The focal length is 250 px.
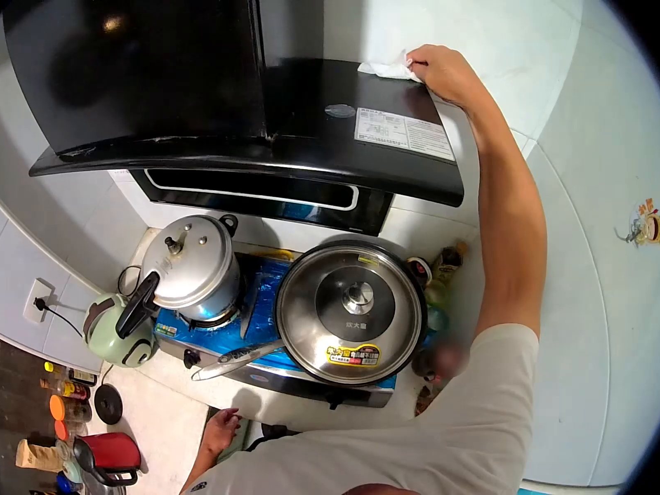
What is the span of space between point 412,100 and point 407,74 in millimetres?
54

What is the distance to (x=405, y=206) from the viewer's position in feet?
2.03

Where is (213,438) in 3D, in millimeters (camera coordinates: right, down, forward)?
(-244, 417, 390)

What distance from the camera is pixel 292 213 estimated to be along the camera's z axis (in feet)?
2.70

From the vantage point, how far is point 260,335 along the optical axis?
24.45 inches

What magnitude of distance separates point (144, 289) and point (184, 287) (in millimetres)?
98

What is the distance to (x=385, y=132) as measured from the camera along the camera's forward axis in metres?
0.20

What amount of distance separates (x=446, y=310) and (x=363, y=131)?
2.212 feet

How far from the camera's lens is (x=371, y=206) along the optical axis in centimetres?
56.3

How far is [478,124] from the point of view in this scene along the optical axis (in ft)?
0.80

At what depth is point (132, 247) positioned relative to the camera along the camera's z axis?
0.81 m

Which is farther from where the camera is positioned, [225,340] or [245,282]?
[245,282]

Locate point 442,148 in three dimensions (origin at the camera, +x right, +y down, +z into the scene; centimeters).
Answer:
(10.0, -8.7, 19.6)

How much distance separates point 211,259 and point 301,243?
1.095 ft

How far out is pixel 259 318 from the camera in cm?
64.1

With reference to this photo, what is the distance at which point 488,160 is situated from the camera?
0.25m

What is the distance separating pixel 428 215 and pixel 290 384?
566mm

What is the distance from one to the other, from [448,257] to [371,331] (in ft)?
1.03

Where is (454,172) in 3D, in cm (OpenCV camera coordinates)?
(10.1, -6.0, 18.0)
